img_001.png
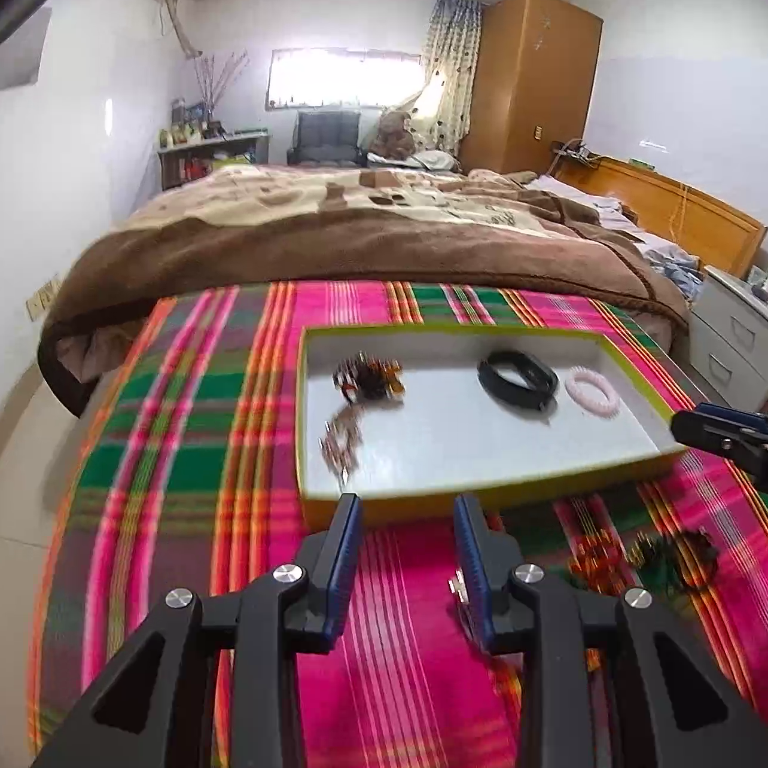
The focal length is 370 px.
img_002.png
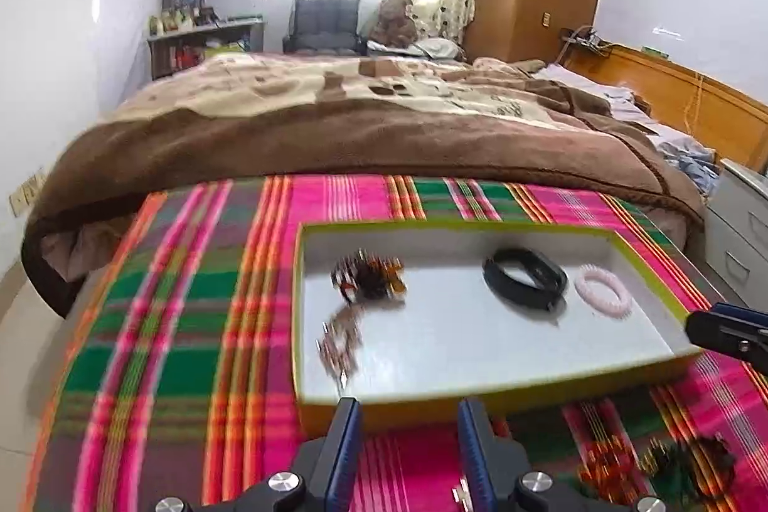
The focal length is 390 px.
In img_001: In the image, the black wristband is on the right.
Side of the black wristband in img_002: right.
